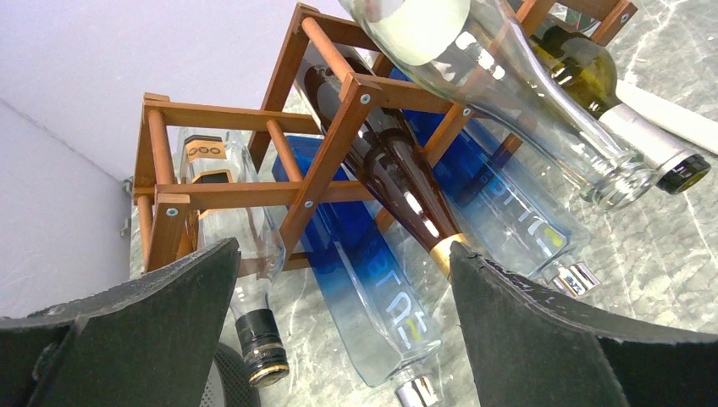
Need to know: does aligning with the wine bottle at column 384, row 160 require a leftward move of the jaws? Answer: No
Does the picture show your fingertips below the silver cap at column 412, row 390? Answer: No
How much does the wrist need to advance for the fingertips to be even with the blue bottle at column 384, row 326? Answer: Approx. 31 mm
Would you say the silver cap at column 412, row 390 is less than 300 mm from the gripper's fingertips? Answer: Yes
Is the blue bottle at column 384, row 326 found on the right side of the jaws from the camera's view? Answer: Yes
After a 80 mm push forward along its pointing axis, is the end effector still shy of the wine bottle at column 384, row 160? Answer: Yes
